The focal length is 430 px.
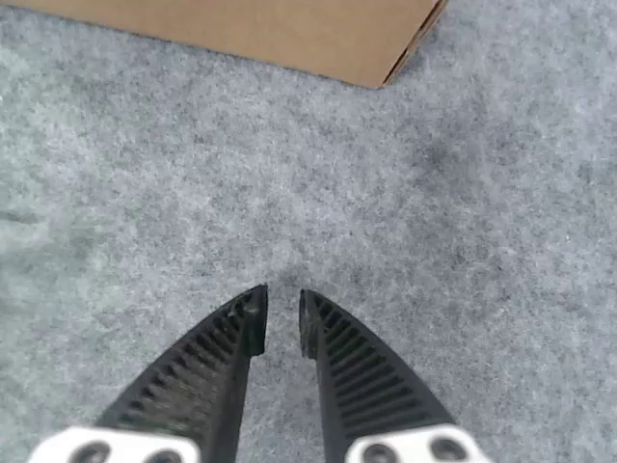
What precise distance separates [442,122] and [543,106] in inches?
1.82

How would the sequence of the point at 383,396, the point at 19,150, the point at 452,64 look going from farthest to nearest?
the point at 452,64, the point at 19,150, the point at 383,396

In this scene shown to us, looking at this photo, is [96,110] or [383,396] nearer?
[383,396]

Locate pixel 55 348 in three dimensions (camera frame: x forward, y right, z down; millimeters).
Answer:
(134, -81, 36)

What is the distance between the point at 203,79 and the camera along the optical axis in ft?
0.52

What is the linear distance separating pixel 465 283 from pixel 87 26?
0.540ft

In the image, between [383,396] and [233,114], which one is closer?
[383,396]

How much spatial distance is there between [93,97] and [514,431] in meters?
0.19

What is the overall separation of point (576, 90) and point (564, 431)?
138mm

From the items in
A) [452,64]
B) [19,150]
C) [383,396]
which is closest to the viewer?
[383,396]

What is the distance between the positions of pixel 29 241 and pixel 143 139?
0.159 ft

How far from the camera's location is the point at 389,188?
16.3 cm

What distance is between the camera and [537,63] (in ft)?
0.61

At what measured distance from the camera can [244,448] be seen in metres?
0.14

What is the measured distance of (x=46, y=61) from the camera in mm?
151

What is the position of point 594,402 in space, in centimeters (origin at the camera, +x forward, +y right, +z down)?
(16.2, 10.3, 6.4)

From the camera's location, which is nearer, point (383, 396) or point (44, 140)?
point (383, 396)

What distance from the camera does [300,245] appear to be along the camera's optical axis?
0.15 metres

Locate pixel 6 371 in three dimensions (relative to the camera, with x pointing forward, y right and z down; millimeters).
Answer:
(131, -94, 42)

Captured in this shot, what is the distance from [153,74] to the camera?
156 millimetres

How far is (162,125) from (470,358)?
13.7cm

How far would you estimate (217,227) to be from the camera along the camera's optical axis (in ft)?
0.49

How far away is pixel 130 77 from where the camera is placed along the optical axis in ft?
0.51
